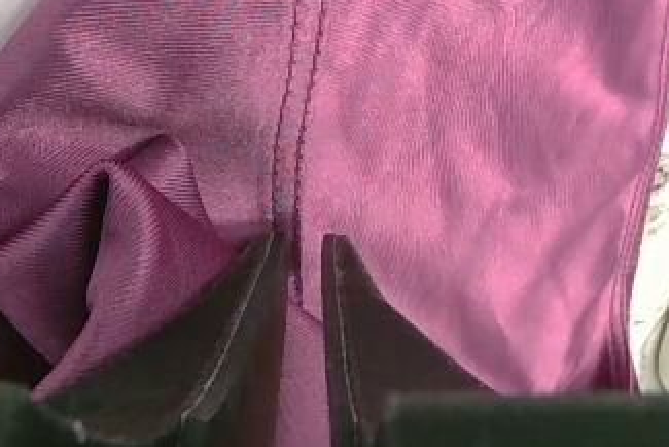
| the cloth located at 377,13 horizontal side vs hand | right |
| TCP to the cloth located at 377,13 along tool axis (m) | 0.037 |
